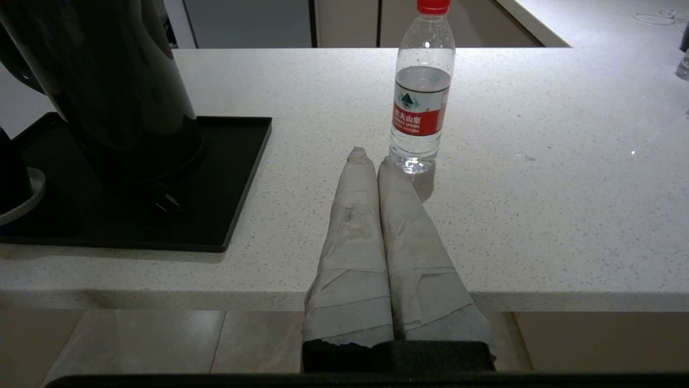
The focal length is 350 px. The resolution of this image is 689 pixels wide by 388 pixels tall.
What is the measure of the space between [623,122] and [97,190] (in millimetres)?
748

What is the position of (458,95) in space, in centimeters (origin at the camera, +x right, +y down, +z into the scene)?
(19.3, -17.1, 58.4)

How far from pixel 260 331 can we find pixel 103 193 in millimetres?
889

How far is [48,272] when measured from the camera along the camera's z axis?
0.350 m

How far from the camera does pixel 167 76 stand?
0.385 meters

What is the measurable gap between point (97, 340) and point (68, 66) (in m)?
1.184

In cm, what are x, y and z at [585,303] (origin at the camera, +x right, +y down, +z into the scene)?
(23.9, 10.6, 33.6)

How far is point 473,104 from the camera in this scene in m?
0.563

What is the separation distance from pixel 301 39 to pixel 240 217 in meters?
1.493

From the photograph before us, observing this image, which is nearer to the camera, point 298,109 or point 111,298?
point 111,298

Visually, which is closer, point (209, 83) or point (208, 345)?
point (209, 83)

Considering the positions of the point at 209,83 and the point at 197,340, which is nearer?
the point at 209,83

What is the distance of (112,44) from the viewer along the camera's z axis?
0.326m

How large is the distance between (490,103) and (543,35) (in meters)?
0.418

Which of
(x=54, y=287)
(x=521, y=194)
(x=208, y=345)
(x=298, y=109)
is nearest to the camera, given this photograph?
(x=54, y=287)

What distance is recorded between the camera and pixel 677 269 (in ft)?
1.122

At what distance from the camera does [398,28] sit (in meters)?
1.720

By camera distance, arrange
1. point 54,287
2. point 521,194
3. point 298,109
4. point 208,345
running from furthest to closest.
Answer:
1. point 208,345
2. point 298,109
3. point 521,194
4. point 54,287

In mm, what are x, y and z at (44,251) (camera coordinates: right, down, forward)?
(-324, 60, 367)

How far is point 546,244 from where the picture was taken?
367 millimetres

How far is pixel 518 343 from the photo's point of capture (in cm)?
105.0

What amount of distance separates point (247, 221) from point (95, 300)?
0.168 metres

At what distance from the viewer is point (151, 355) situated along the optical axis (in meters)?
1.123
